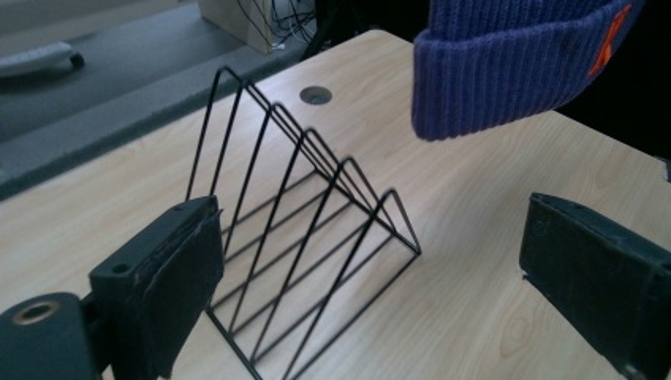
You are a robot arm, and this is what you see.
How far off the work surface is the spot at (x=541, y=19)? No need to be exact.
23 centimetres.
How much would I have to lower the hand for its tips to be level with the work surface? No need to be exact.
22 centimetres.
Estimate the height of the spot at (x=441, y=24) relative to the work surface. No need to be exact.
23 centimetres.
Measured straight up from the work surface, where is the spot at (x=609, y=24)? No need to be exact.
23 centimetres.
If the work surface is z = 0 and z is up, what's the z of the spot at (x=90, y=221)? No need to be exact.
0 centimetres.
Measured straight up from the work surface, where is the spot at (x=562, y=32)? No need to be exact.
23 centimetres.
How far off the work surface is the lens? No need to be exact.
31 centimetres.
